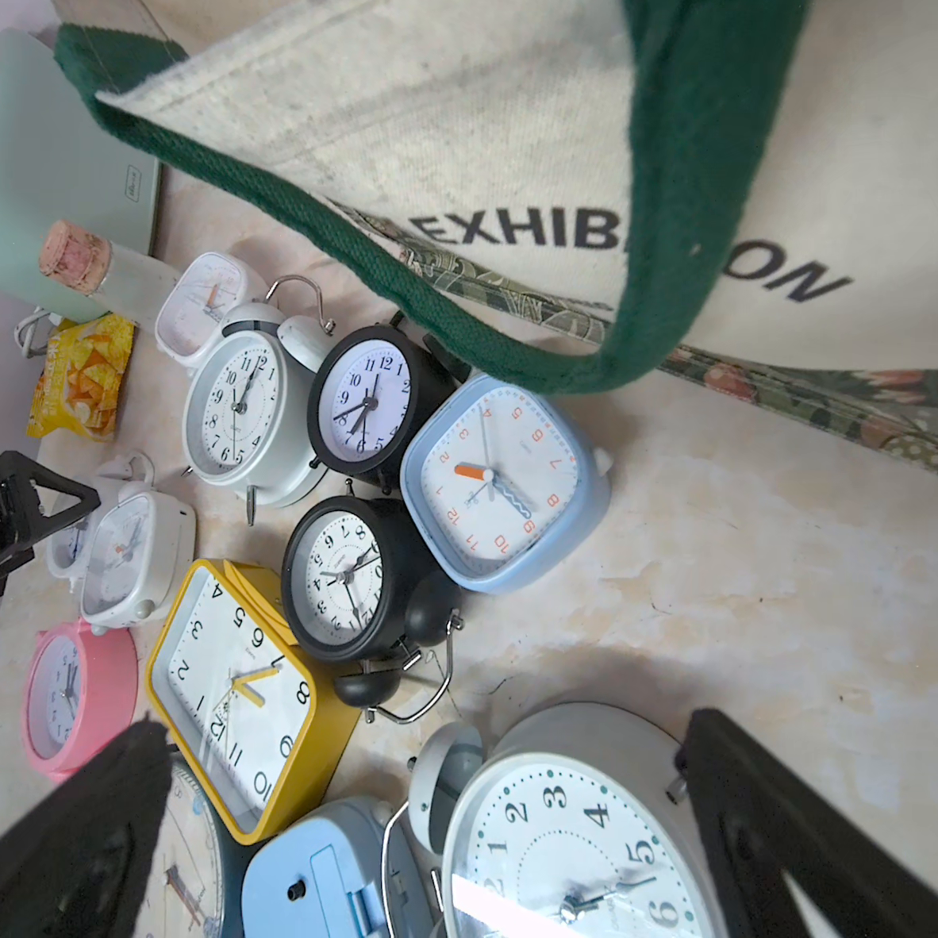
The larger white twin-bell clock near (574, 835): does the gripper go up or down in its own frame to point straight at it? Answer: Down
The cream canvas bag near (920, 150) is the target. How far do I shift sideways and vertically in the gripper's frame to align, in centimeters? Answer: Right 7.6 cm and up 8.9 cm
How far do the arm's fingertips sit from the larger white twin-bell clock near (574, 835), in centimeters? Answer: 14.8 cm
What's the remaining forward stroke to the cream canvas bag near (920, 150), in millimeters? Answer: 32 mm
